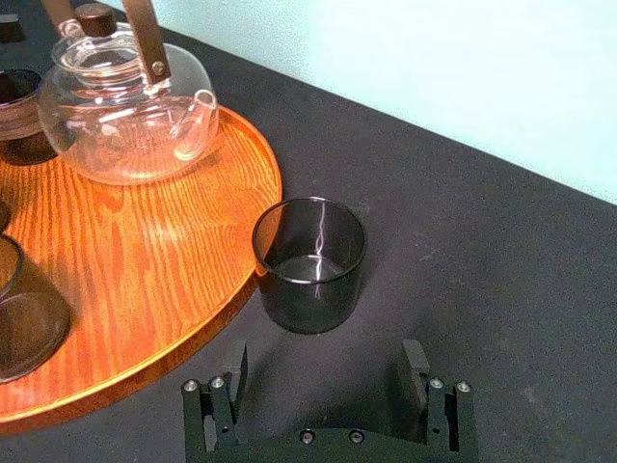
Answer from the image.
The tray @ column 155, row 261 or point column 202, row 340: which one is nearer the camera? Use a full sentence.
Comparing the tray @ column 155, row 261 and point column 202, row 340, the smaller distance from the camera belongs to point column 202, row 340.
What's the spatial distance between point column 22, row 333 and the tray @ column 155, row 261? Roughly is fine. Use a full sentence.
Point column 22, row 333 and the tray @ column 155, row 261 sit about 9 cm from each other.
Point column 177, row 340 to point column 489, row 107, how far? Roughly is fine. Use a full sentence.
The 3D distance between point column 177, row 340 and point column 489, row 107 comes to 32 cm.
Would you say point column 489, row 107 or point column 576, row 282 is farther from the camera? Use a full sentence.
For point column 489, row 107 versus point column 576, row 282, the deeper object is point column 489, row 107.
How far are point column 177, row 87 and point column 552, row 144 from each other? Roughly is fine. Use a full sentence.
The segment joining point column 177, row 87 and point column 552, row 144 has a length of 31 cm.
Which is closer to the camera if you compare point column 177, row 87 and point column 177, row 340? Use a full sentence.
Of point column 177, row 87 and point column 177, row 340, the camera is closer to point column 177, row 340.
Is point column 22, row 333 in front of point column 552, row 144, as seen from the camera? (yes/no)
yes
